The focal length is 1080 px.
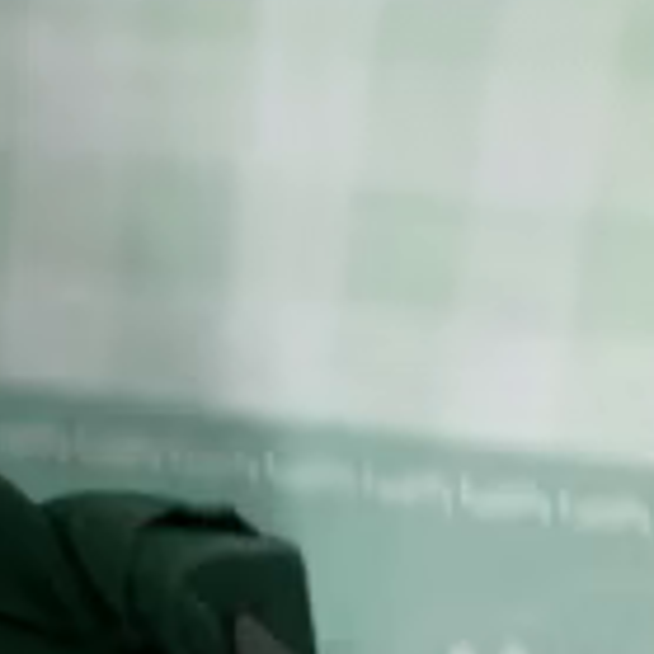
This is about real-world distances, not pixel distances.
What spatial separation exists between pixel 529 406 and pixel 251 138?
0.14 m

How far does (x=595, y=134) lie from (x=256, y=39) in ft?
0.40

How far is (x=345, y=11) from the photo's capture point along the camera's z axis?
0.39m

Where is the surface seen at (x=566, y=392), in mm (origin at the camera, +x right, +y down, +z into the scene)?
(87, 24, 404)

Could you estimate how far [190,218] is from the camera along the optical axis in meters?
0.39

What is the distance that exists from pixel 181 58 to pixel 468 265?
12.5cm

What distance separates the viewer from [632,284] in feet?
1.31

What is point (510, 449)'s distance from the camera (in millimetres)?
405

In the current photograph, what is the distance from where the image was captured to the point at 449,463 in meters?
0.41

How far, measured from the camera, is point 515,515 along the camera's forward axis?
408mm

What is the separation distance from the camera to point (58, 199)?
0.39 metres

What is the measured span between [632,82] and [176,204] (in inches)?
6.37

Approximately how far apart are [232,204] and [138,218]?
35mm

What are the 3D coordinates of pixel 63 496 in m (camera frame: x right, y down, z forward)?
(-0.100, 0.064, 0.401)

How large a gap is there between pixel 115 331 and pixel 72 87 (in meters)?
0.09

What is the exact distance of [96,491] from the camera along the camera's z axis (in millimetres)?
402

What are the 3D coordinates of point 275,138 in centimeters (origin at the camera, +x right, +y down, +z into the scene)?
(-1.9, -6.6, 39.1)

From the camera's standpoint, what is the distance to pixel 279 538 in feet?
1.33
